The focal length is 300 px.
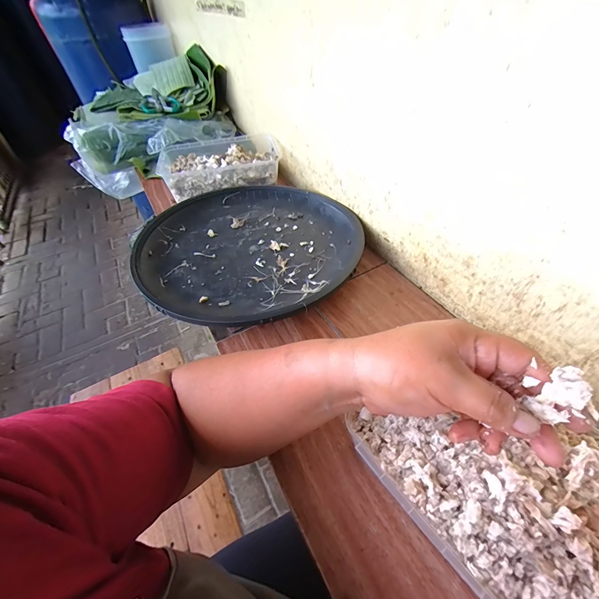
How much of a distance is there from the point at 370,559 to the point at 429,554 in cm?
5.1

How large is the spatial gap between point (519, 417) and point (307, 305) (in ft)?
0.831

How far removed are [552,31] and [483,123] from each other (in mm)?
75

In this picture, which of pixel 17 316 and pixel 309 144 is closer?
pixel 309 144

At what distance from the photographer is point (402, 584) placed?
0.807ft

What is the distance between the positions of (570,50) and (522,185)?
0.335 feet

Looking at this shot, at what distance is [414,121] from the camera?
0.366m

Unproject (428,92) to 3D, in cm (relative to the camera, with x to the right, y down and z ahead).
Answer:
(14.4, -23.1, 33.5)

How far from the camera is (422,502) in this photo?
0.218m

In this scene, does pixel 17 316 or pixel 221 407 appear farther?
pixel 17 316

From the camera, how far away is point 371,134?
0.444 meters

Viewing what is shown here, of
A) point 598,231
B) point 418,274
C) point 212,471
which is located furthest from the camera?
point 418,274

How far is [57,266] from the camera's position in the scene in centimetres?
173.5

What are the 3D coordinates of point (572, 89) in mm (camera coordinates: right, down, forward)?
(211, -162, 232)

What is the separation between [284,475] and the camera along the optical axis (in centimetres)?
30.3

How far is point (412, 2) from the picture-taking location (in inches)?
12.20

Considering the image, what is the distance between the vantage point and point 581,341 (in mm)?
301

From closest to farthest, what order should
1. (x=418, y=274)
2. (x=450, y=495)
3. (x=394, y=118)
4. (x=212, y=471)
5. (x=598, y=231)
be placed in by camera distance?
(x=450, y=495) < (x=598, y=231) < (x=212, y=471) < (x=394, y=118) < (x=418, y=274)

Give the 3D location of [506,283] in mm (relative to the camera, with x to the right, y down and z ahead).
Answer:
(237, -18, 345)

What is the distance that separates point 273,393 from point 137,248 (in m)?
0.374

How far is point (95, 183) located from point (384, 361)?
3.719 feet

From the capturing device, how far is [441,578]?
24.8 centimetres

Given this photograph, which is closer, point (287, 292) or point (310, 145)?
point (287, 292)
